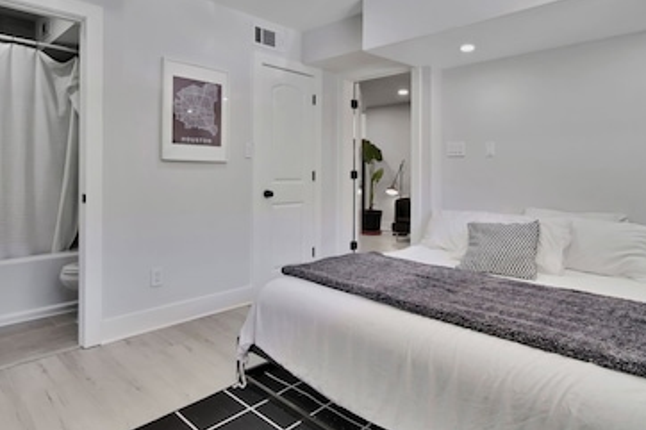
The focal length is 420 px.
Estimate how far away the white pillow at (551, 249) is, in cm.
245.5
